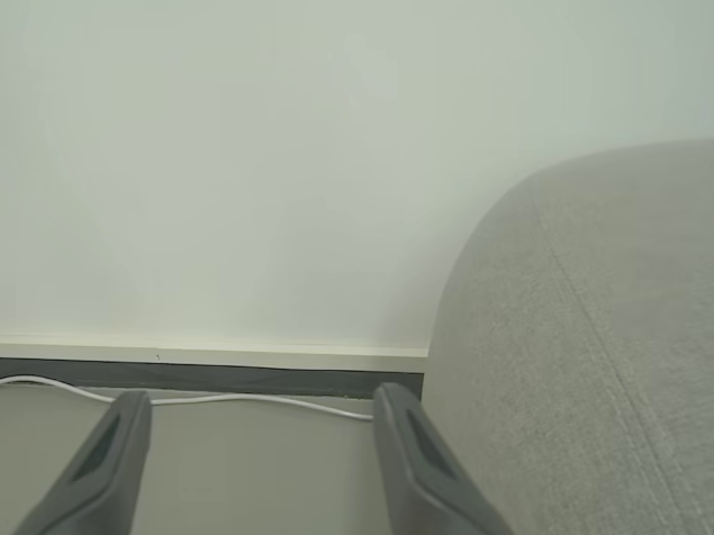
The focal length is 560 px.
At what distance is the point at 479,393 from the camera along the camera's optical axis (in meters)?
0.28

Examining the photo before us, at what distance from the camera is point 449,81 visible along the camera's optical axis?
51.5 centimetres

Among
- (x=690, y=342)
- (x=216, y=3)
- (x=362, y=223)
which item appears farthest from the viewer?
(x=362, y=223)

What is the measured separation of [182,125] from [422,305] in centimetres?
31.4

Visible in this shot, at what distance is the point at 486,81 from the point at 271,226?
0.23 meters

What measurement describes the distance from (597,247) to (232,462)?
468 mm

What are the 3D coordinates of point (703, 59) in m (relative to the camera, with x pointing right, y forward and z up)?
(0.267, 0.508, 0.160)

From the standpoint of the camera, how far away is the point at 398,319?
64.9cm

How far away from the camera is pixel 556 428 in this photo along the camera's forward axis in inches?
8.47

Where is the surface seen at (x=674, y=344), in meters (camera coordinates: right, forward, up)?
(0.108, 0.209, -0.027)

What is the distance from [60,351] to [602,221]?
639 millimetres

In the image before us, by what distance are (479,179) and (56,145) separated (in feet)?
1.36

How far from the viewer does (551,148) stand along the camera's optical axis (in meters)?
0.55

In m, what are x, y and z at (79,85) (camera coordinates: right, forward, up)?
(-0.261, 0.509, 0.173)

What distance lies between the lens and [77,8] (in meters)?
0.48

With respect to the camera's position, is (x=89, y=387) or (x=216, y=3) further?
(x=89, y=387)

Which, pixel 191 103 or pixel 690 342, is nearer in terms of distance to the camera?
pixel 690 342

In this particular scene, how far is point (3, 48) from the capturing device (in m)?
0.49

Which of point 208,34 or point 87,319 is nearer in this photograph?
point 208,34

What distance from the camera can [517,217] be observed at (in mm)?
350

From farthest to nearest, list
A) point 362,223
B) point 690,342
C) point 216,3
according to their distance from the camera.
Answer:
point 362,223 → point 216,3 → point 690,342

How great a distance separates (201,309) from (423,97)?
0.33m

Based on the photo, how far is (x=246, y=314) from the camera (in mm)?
646
